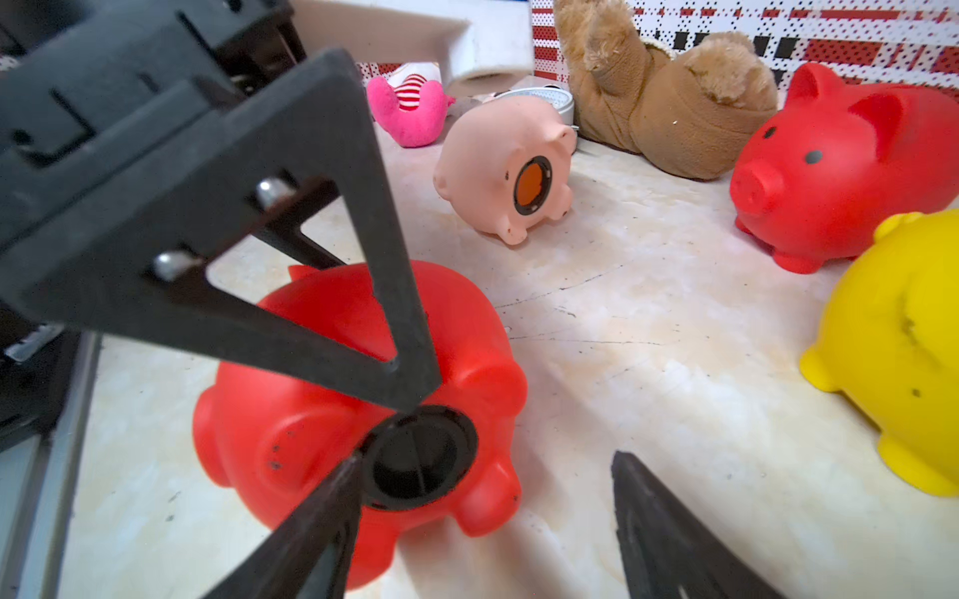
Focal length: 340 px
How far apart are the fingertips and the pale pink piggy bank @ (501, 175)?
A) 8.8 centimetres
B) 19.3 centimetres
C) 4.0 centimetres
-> B) 19.3 centimetres
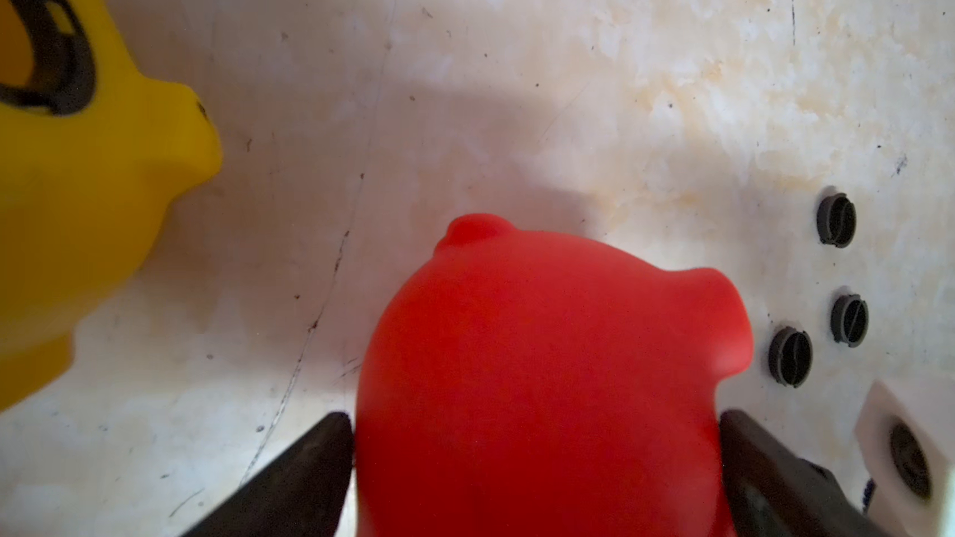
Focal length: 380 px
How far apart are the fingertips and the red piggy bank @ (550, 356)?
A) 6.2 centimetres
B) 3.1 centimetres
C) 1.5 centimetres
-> B) 3.1 centimetres
